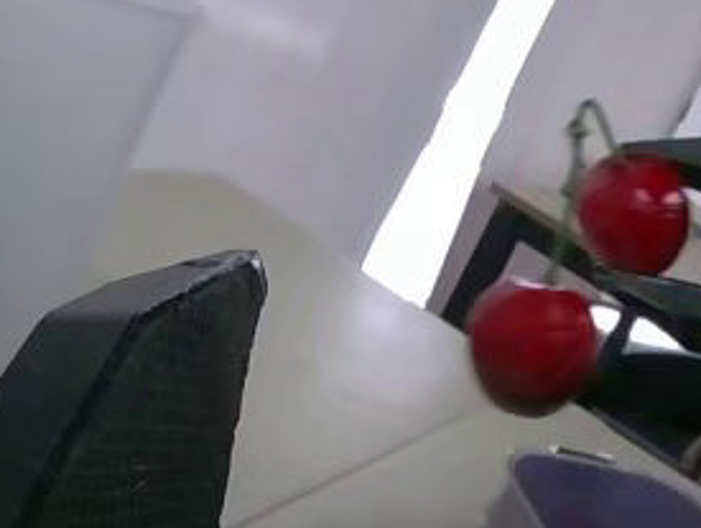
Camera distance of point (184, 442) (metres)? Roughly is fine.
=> 0.08 m
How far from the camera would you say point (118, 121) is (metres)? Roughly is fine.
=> 0.45 m
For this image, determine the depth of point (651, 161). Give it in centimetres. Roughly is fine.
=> 24 cm
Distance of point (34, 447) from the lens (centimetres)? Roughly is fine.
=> 7 cm
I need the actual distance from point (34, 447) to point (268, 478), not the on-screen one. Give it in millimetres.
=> 504 mm
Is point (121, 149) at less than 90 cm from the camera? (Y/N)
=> Y
